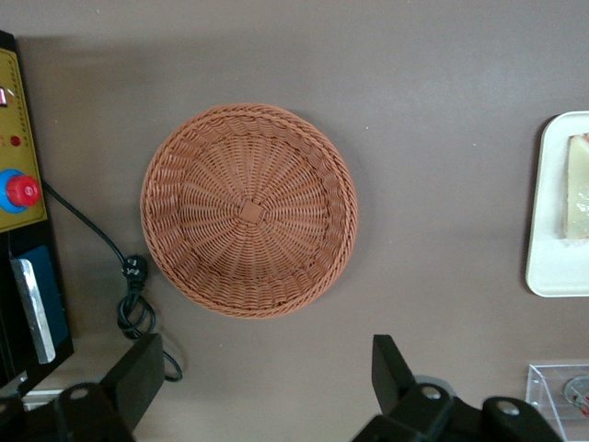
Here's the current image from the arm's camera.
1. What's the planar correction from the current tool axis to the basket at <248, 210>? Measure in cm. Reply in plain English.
Slide 5.5 centimetres left and 1.5 centimetres up.
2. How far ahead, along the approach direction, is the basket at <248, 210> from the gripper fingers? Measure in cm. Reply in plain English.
35.9 centimetres or so.
